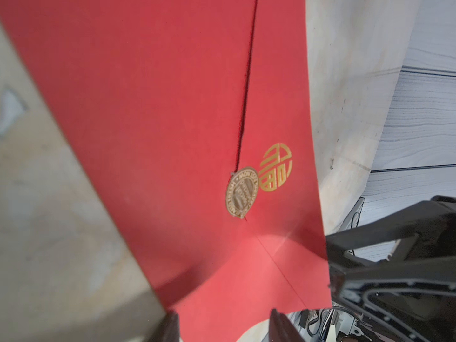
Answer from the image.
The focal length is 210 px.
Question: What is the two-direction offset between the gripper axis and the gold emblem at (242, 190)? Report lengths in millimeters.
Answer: Right 11 mm / up 45 mm

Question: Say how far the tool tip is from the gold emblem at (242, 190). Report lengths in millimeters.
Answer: 56 mm

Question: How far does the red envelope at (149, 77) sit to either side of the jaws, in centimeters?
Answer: Left 1.8 cm

